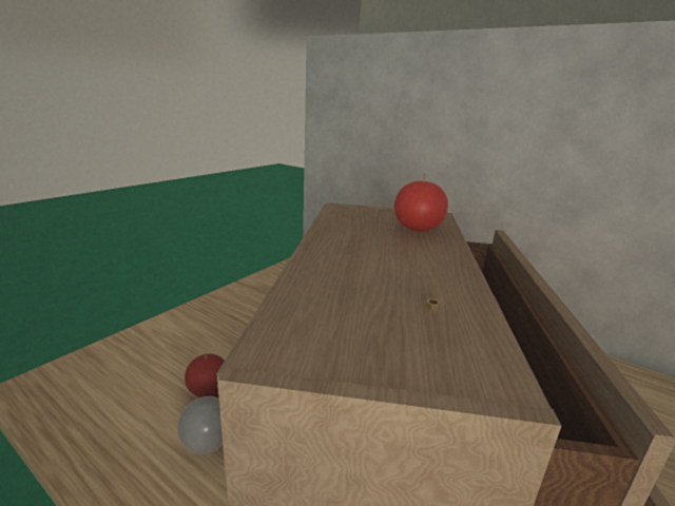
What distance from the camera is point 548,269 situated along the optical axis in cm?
76.6

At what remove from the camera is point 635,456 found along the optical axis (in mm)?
233

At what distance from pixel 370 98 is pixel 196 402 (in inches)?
28.00

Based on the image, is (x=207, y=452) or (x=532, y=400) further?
(x=207, y=452)

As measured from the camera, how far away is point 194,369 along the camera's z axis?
21.90 inches

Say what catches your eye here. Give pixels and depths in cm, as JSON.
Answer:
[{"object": "ball", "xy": [200, 426], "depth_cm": 46.1}]

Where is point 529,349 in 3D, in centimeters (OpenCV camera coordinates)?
(19.0, 9.5, 38.4)

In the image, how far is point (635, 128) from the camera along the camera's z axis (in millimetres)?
630

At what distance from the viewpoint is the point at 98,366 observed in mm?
631

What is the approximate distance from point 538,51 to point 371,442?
2.367ft

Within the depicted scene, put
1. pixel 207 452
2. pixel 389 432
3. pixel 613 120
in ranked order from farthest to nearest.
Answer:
1. pixel 613 120
2. pixel 207 452
3. pixel 389 432

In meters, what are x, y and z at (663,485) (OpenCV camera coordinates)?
(0.403, 0.287, 0.482)

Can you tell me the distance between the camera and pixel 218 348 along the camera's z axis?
0.690 metres

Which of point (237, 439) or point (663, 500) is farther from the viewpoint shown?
point (663, 500)

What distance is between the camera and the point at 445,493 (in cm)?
23.5

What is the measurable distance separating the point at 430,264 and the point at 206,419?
32.0 centimetres

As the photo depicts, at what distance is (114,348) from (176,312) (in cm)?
13.8

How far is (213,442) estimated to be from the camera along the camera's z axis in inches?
18.32
